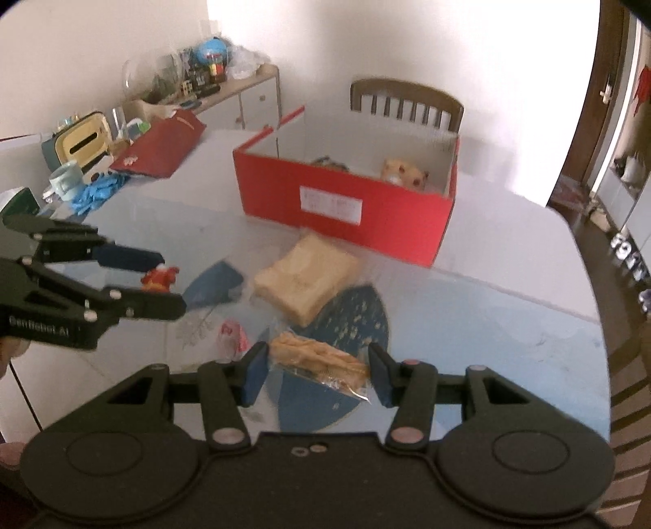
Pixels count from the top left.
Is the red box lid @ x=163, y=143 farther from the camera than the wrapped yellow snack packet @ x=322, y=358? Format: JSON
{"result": true}
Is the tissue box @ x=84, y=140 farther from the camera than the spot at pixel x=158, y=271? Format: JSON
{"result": true}
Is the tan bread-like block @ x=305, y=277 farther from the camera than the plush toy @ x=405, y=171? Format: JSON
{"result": false}
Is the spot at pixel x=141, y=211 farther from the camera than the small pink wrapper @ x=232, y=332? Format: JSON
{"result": true}
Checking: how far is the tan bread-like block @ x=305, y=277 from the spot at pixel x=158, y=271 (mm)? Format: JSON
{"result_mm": 163}
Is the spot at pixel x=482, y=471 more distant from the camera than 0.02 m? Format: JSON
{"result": true}
